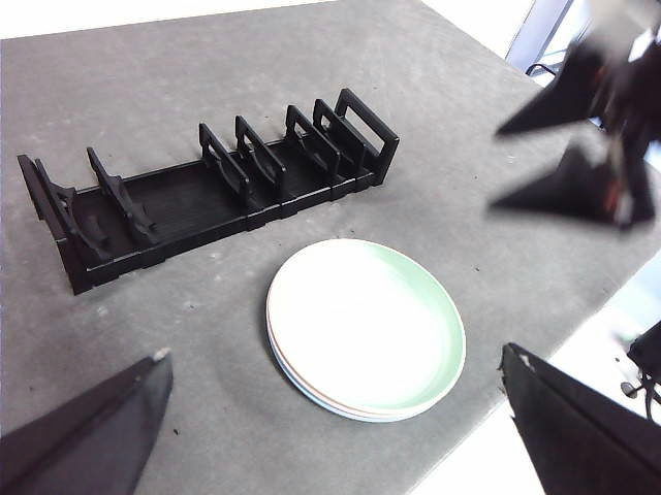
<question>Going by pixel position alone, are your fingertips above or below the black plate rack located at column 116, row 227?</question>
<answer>below</answer>
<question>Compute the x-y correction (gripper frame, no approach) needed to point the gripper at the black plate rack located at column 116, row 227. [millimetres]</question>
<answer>237 mm left, 84 mm down</answer>
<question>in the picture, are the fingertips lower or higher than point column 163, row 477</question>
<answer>higher</answer>
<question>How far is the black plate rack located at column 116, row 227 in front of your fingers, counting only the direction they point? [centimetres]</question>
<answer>37.2 cm</answer>
